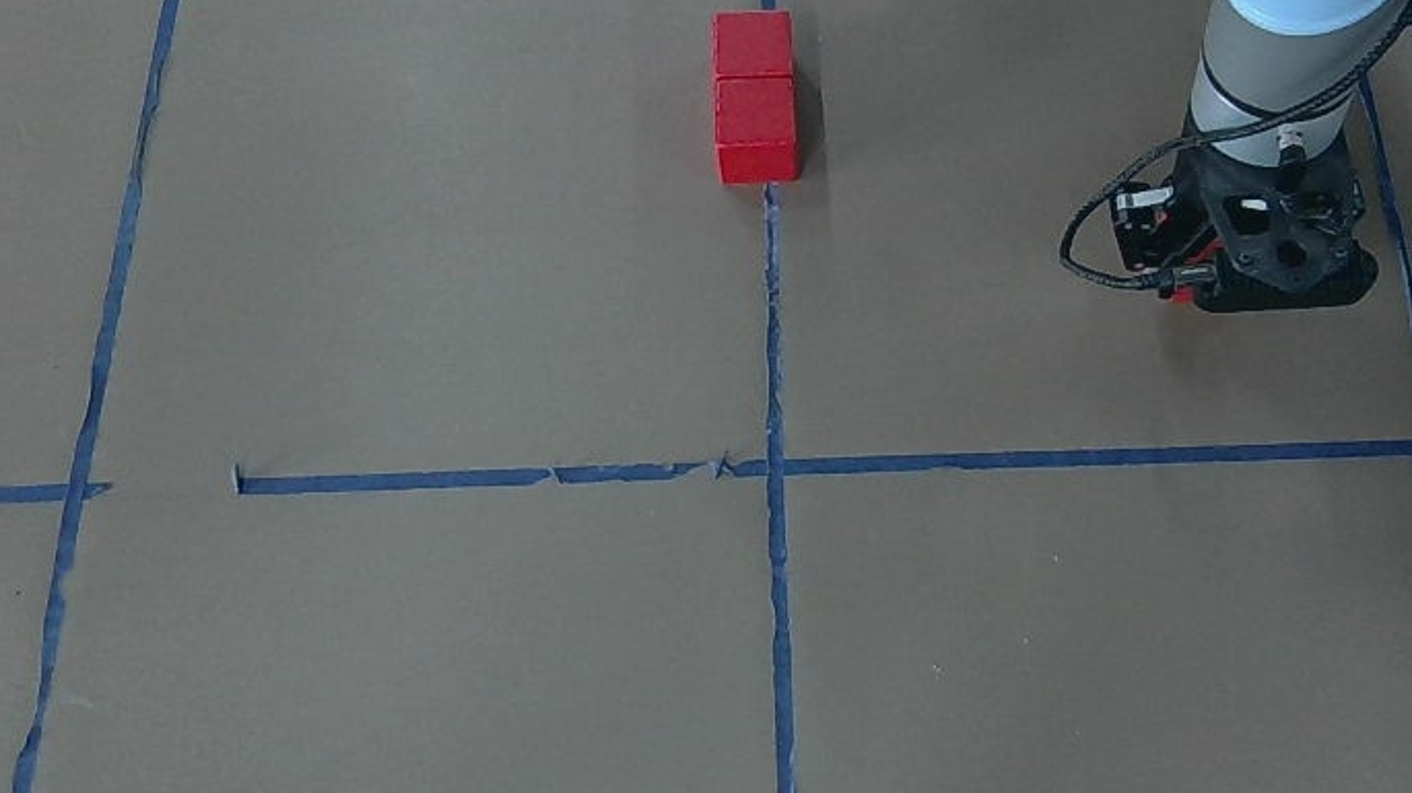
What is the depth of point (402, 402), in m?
0.843
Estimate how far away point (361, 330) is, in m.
0.860
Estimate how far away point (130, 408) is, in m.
0.834
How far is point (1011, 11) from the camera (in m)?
0.976
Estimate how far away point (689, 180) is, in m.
0.913
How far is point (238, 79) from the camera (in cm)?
92.5
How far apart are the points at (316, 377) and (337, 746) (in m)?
0.215
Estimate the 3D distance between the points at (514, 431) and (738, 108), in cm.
23.7
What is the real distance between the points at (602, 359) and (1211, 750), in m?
0.415
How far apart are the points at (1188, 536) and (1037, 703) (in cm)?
13.3
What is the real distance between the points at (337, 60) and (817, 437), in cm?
40.8
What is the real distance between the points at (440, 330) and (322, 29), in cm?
24.0
